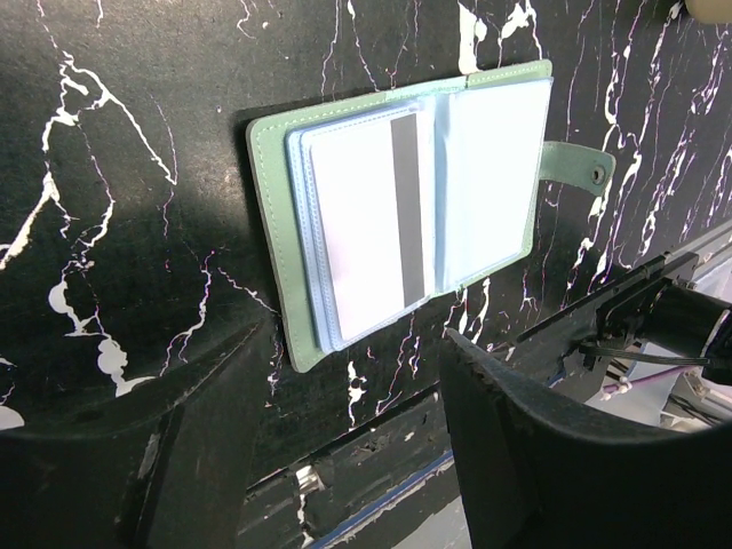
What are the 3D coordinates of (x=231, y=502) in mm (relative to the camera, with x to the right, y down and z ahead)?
(-30, 54, 107)

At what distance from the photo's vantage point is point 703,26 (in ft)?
1.024

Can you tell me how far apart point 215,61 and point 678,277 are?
20.13 inches

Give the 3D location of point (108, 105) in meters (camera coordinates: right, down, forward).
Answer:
(-0.067, -0.046, 0.119)

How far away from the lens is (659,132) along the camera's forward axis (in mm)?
330

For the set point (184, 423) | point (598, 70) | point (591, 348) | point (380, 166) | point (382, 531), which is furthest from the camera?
point (591, 348)

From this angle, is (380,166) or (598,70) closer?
(380,166)

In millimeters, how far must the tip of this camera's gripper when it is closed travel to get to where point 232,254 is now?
51

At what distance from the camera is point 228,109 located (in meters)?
0.138

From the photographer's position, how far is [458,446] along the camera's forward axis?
118 millimetres

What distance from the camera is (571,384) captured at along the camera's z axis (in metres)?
0.400

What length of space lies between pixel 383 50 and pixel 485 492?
5.83 inches

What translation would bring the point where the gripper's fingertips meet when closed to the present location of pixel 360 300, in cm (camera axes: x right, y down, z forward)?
(0.3, -0.9, 4.0)

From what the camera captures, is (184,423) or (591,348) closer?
(184,423)

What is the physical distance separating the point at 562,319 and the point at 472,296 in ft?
0.438

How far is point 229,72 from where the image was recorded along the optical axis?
0.443 ft

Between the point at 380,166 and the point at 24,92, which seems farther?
the point at 380,166

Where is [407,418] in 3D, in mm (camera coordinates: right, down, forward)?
(30, 84, 267)

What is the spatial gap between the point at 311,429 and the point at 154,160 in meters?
0.141

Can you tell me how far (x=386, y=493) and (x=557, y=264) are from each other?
0.624ft

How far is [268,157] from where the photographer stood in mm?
144

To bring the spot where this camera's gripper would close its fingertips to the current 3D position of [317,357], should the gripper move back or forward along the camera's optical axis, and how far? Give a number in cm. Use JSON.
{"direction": "forward", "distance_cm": 4.5}

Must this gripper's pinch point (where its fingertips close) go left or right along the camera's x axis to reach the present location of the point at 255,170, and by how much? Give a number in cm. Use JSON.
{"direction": "left", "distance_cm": 3.1}

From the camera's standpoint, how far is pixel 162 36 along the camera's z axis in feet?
0.398

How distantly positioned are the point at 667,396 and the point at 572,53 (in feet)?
2.089

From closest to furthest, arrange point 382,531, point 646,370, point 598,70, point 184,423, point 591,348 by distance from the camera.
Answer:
point 184,423 < point 598,70 < point 382,531 < point 591,348 < point 646,370

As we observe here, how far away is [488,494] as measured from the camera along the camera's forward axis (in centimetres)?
9.1
